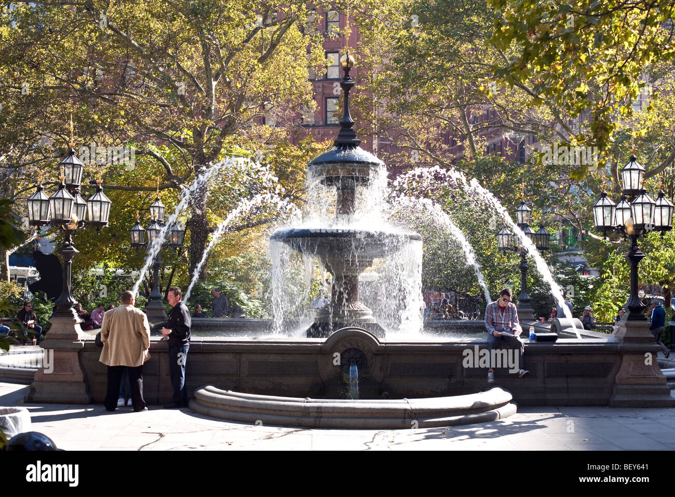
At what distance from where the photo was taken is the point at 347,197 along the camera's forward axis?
13.7 metres

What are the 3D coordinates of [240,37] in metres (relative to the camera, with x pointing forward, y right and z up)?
(29.14, -3.63, 7.89)

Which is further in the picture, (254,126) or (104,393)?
(254,126)

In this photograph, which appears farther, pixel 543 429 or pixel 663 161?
pixel 663 161

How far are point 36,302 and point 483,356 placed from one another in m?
22.2

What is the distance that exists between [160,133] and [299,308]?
893 centimetres

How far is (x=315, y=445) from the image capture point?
27.0 feet

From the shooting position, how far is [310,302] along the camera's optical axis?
75.3 ft

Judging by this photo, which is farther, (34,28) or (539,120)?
(539,120)

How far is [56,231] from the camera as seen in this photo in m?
33.9

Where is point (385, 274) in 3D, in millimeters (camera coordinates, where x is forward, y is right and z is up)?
(18484, 1129, -611)

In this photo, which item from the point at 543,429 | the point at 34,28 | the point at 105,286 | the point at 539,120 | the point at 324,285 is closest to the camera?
the point at 543,429

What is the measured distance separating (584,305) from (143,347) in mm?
20151

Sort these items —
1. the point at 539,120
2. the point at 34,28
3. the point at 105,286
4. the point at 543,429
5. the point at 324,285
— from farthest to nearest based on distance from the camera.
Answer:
1. the point at 539,120
2. the point at 105,286
3. the point at 34,28
4. the point at 324,285
5. the point at 543,429

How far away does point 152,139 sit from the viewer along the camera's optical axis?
1199 inches

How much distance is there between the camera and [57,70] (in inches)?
1072

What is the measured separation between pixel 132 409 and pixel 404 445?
4.27 m

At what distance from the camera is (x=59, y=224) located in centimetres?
1246

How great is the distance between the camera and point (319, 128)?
67312 mm

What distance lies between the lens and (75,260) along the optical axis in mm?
32406

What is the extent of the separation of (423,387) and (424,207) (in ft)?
48.9

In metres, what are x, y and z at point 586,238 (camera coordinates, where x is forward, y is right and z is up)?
(39.03, 12.50, 0.48)

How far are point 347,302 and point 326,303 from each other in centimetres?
151
